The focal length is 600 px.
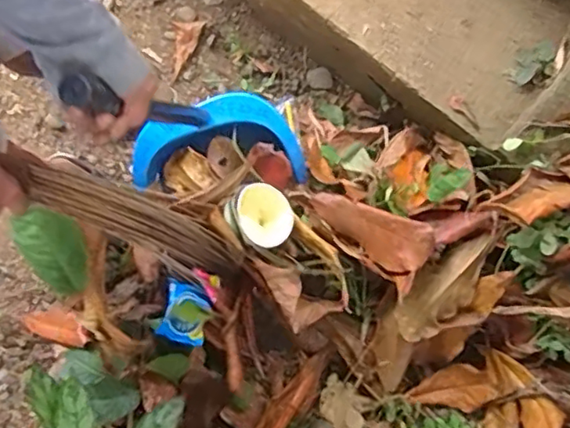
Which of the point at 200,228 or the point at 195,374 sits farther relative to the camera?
the point at 195,374

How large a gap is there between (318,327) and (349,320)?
57 millimetres

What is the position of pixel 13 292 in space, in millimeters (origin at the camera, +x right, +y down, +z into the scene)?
(-511, 147, 1138)

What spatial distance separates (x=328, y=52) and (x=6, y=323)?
0.783 metres

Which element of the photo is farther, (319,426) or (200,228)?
(319,426)

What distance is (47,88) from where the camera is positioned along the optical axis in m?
1.201

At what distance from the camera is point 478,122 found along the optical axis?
37.77 inches

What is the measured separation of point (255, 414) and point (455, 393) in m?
0.352

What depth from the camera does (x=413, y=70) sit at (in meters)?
0.984

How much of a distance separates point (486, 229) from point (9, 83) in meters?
0.955

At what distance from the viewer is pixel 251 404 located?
1082mm

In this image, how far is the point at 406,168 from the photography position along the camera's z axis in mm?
988

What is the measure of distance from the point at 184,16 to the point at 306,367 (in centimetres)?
72.6

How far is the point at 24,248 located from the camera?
1.007 metres

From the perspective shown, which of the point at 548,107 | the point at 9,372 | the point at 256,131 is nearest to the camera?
the point at 548,107

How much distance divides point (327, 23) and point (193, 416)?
71.5 centimetres

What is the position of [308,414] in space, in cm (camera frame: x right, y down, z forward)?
(4.2, 35.1, 106.0)

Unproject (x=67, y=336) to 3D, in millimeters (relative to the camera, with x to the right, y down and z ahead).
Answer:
(-386, 218, 1075)

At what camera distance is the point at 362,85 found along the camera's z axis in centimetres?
111.7

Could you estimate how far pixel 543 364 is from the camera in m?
0.998

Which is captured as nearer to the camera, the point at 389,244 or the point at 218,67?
the point at 389,244

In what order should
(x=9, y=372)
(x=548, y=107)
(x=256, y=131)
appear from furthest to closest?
1. (x=9, y=372)
2. (x=256, y=131)
3. (x=548, y=107)

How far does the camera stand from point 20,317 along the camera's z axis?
1.120 metres
